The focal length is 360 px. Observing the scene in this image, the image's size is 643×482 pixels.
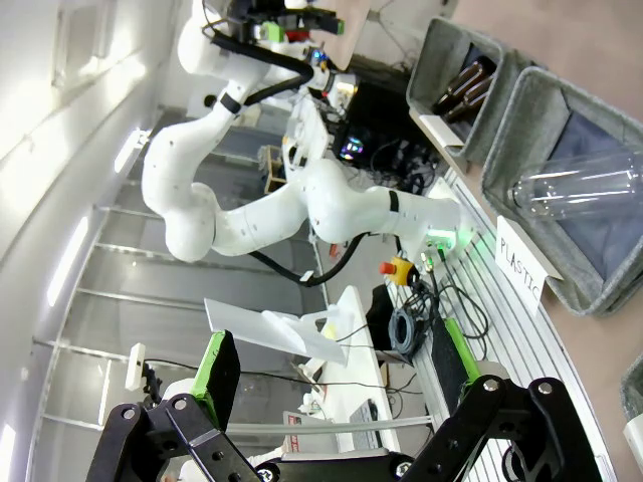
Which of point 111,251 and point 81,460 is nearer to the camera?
point 81,460

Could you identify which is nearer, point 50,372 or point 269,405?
point 50,372

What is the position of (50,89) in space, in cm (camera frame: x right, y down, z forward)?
(-232.1, -135.0, 231.2)

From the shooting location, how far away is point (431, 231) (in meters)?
0.895

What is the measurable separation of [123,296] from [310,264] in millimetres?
2374

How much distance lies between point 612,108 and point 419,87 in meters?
0.531

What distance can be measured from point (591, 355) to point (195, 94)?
6120 millimetres

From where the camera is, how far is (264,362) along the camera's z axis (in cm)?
325.0

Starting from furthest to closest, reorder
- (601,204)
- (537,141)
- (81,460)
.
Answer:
(81,460) → (537,141) → (601,204)

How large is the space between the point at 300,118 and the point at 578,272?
228.7 cm

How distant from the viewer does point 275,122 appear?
5461mm

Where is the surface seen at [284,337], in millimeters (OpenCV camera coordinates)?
(-110, 269, 1066)

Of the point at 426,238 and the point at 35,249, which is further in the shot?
the point at 35,249

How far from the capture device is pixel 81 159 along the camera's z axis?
3.074 meters

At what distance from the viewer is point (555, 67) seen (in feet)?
1.569

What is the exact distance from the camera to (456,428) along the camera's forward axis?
79 millimetres

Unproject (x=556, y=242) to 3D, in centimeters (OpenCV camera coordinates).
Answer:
(33.7, -0.7, 45.4)

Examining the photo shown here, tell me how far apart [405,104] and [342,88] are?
422mm

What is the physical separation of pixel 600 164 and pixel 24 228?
10.802 ft

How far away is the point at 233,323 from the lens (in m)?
1.044

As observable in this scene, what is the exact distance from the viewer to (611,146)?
0.375 m

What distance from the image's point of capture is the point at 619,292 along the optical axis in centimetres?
32.6

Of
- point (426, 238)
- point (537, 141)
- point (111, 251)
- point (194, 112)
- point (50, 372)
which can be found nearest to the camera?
point (537, 141)
